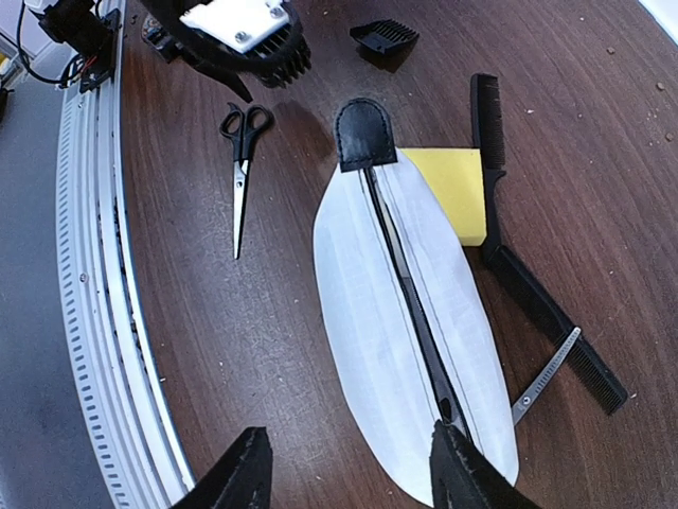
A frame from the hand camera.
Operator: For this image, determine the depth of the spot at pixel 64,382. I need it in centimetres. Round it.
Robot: I'd say 31 centimetres.
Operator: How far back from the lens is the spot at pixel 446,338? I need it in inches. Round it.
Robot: Roughly 7 inches.
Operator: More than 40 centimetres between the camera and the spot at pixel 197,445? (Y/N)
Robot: N
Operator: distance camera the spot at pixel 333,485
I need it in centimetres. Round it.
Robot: Close to 25 centimetres.
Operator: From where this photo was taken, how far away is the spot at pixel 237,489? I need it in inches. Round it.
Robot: Estimated at 3 inches.
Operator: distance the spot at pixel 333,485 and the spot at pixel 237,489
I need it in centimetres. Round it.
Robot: Approximately 22 centimetres.
